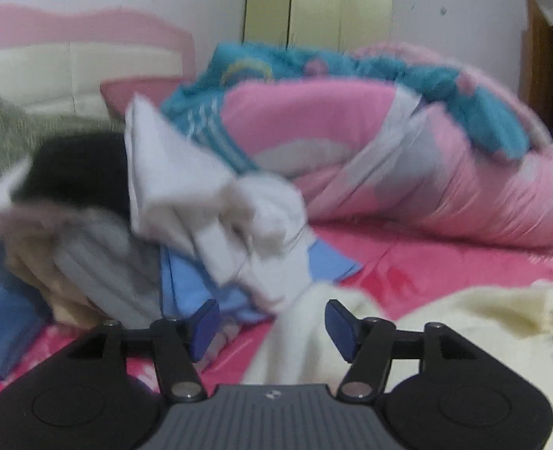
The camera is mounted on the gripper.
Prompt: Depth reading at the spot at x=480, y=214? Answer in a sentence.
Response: Along the camera's viewing axis, the spot at x=480, y=214 is 45.3 cm out.

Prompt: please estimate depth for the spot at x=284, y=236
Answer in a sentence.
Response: Along the camera's viewing axis, the spot at x=284, y=236 is 38.8 cm out.

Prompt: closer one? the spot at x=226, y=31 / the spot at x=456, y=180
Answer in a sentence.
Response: Weighing the spot at x=226, y=31 against the spot at x=456, y=180 for camera distance, the nearer is the spot at x=456, y=180.

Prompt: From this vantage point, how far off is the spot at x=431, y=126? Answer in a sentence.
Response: From the lens, the spot at x=431, y=126 is about 44.5 cm away.

